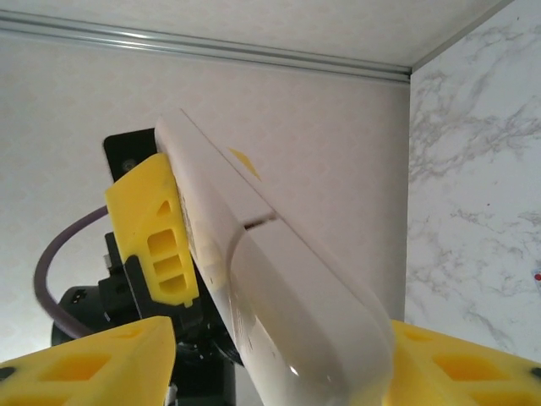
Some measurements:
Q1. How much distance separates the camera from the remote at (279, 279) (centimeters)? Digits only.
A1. 6.2

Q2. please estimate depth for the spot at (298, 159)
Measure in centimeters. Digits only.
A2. 77.7

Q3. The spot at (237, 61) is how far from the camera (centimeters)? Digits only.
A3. 75.0

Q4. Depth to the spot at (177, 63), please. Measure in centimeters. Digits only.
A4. 73.2

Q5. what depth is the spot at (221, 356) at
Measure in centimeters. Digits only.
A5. 24.2

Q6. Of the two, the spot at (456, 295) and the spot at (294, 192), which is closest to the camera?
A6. spot at (456, 295)

